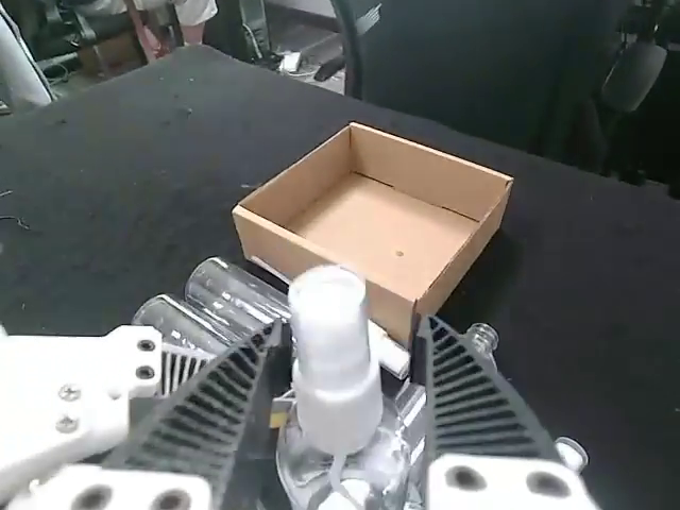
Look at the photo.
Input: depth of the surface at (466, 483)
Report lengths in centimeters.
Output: Looks like 8 cm.
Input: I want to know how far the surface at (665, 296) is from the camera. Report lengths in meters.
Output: Around 0.32 m.
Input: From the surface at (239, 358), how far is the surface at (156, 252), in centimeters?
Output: Approximately 29 cm.
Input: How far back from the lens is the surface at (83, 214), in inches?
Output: 16 in from the camera.
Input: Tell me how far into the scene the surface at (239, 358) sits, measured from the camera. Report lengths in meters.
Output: Close to 0.11 m.
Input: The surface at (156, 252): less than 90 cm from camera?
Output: yes
